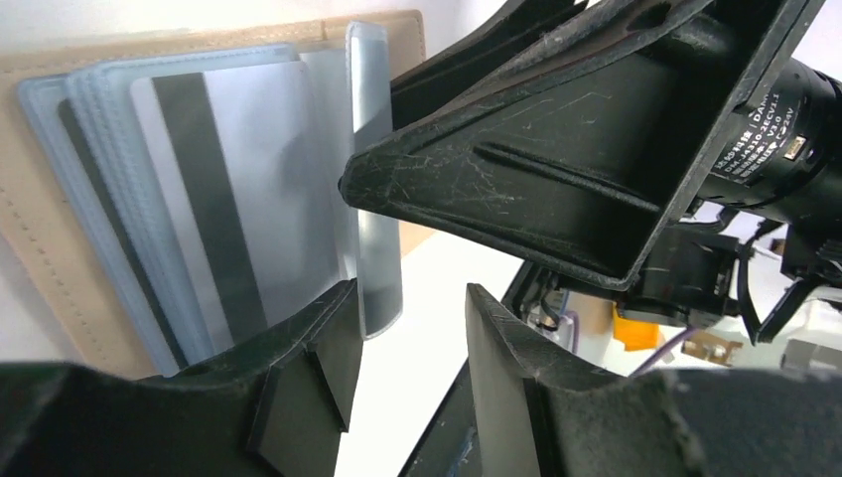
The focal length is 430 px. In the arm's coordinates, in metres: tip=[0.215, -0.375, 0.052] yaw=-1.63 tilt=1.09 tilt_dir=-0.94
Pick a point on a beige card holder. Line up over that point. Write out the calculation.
Beige card holder: at (39, 226)
Where the gripper would land: (323, 266)
Gap right in the image ≈ -0.084 m
Gap up in the image ≈ 0.034 m
Image right, in the arm's axes = (cos(yaw), sin(yaw)) = (cos(-1.63), sin(-1.63)) = (-0.059, -0.998)
Image up, in the arm's axes = (-sin(yaw), cos(yaw)) = (0.998, -0.059)
Move = gap right × image right + gap up × image up = -0.084 × (-0.059, -0.998) + 0.034 × (0.998, -0.059) = (0.039, 0.082) m
Goal = tip + move = (0.215, -0.375) + (0.039, 0.082) = (0.254, -0.293) m
Distance to move = √(0.039² + 0.082²) = 0.091 m
Lined up before the move (within 0.02 m)? 0.091 ≥ 0.02, so no
